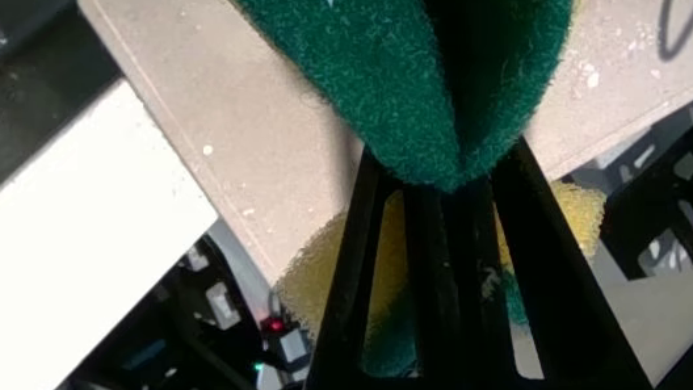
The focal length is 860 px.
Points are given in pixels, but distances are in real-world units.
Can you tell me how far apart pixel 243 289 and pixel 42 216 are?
0.789m

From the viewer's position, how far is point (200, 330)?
122.7 centimetres

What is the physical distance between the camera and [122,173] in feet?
1.532

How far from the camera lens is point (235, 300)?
4.054ft

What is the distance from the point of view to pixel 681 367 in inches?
13.78

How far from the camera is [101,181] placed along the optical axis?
0.460 m

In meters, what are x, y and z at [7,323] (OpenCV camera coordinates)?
(-0.171, 0.064, 0.440)

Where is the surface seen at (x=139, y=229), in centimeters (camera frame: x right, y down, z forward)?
(-11.4, 1.8, 47.7)

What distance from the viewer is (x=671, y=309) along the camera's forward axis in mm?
397

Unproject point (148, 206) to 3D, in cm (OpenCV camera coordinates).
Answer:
(-11.0, 0.6, 47.9)

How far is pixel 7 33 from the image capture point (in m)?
0.626

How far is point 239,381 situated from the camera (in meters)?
1.050

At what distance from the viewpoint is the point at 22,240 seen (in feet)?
1.442
